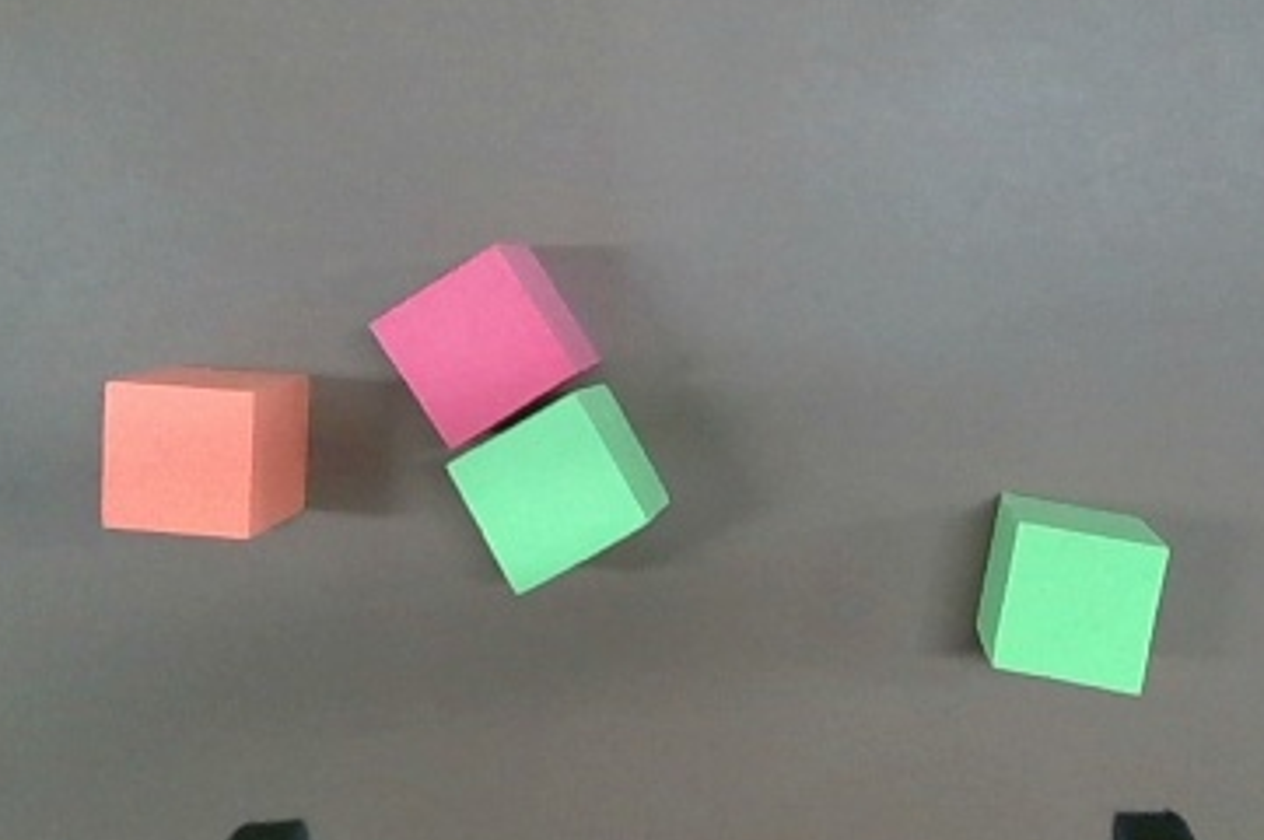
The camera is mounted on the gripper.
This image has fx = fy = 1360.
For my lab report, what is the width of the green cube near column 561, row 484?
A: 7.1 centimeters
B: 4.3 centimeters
A

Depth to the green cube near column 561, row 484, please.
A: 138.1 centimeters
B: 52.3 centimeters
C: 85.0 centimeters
B

